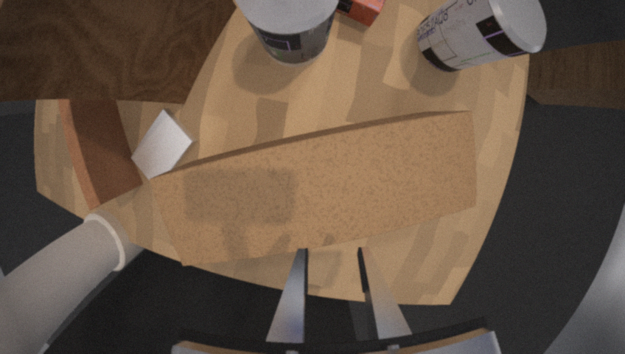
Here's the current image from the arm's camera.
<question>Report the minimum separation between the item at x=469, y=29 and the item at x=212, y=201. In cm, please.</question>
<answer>Approximately 4.8cm</answer>
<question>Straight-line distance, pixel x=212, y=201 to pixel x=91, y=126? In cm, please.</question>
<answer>Approximately 16.8cm</answer>
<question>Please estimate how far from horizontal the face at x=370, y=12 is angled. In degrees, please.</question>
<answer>Approximately 89 degrees</answer>
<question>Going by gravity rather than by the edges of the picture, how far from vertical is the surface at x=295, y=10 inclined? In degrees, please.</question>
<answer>Approximately 30 degrees</answer>
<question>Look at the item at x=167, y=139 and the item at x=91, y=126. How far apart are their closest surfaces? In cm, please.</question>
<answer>Approximately 0.6cm</answer>
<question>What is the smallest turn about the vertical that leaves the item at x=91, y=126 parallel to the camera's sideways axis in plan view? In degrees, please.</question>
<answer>Approximately 71 degrees</answer>
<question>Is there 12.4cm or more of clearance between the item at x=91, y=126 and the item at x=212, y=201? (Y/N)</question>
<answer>N</answer>
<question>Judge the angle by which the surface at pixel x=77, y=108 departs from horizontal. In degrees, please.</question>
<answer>Approximately 90 degrees</answer>
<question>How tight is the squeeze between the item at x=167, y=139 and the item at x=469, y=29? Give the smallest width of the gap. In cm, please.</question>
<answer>Approximately 24.6cm</answer>
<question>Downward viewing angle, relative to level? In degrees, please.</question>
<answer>Approximately 77 degrees</answer>
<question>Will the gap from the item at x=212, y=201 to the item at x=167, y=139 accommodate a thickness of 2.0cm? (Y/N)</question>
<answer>N</answer>
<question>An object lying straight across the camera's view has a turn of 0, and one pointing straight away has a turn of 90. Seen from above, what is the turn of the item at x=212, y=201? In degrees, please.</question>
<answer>Approximately 12 degrees</answer>
